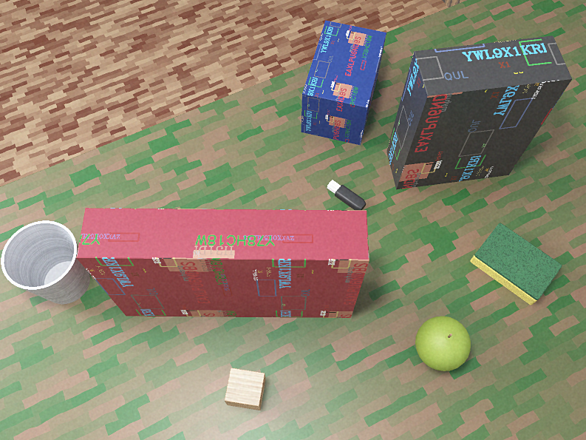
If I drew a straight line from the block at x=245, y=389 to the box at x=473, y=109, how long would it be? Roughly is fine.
40 cm
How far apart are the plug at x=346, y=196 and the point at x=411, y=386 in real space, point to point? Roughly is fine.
26 cm
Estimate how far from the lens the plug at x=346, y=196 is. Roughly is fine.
79 cm
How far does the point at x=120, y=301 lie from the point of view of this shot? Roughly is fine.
68 cm
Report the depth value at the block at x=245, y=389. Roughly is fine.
66 cm
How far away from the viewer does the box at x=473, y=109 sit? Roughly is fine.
66 cm
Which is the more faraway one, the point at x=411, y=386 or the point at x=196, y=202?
The point at x=196, y=202
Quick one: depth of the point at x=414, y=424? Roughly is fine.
68 cm
